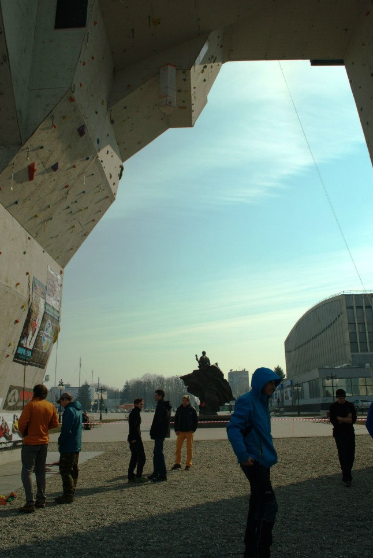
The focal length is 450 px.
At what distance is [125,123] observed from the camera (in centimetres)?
1034

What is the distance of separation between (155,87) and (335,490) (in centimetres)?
878

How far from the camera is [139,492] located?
7565 millimetres

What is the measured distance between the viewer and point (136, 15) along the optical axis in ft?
29.3

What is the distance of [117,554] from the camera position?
4.36 metres

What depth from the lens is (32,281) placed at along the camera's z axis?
389 inches

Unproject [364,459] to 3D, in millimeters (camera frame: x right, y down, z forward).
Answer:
(4413, 4478, 11141)

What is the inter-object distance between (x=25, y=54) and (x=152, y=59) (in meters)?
3.06

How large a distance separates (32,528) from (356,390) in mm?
63595

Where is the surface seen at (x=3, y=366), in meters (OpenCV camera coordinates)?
(-3.78, 1.81, 9.25)

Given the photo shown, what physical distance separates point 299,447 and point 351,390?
5352cm

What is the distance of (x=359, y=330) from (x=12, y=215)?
6382cm

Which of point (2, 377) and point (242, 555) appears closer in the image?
point (242, 555)

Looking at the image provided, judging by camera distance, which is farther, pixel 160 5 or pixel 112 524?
pixel 160 5

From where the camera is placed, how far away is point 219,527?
17.3ft

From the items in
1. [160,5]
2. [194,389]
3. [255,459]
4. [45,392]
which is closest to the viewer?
[255,459]

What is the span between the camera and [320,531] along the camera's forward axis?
201 inches

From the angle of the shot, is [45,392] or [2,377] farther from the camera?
[2,377]

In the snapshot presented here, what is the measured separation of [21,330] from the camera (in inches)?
385

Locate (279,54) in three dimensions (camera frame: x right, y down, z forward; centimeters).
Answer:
(231, -559, 1116)

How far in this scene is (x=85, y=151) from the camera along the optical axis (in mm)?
9089

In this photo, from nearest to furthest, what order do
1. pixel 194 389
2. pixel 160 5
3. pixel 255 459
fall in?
pixel 255 459, pixel 160 5, pixel 194 389

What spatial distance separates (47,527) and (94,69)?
25.6ft
